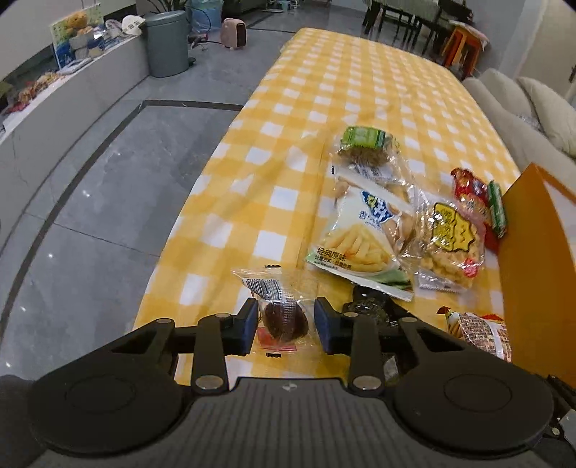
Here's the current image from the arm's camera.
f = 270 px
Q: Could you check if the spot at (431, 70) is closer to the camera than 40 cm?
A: nope
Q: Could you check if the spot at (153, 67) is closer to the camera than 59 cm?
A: nope
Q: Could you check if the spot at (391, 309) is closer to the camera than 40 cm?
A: yep
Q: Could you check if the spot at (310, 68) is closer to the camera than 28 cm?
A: nope
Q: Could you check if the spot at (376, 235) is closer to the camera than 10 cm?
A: nope
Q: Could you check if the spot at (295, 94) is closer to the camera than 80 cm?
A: yep
